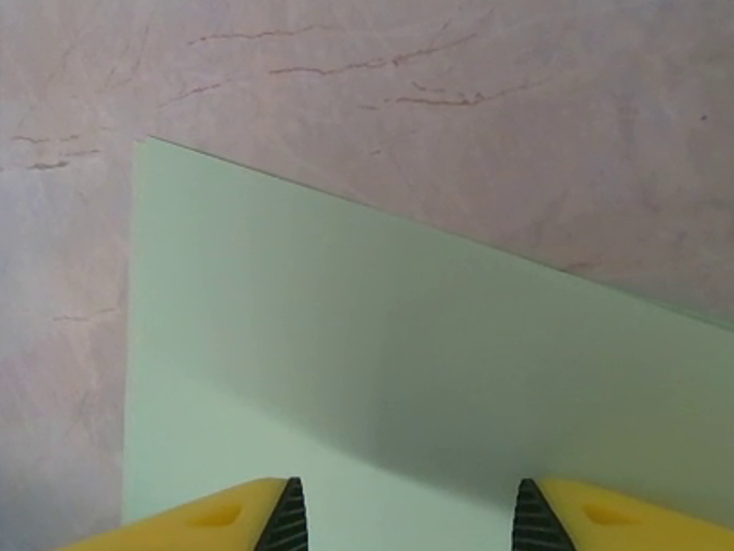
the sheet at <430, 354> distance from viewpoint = 94 mm
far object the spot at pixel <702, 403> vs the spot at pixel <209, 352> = the spot at pixel <209, 352>
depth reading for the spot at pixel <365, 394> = 101 mm
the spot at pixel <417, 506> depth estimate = 102 mm
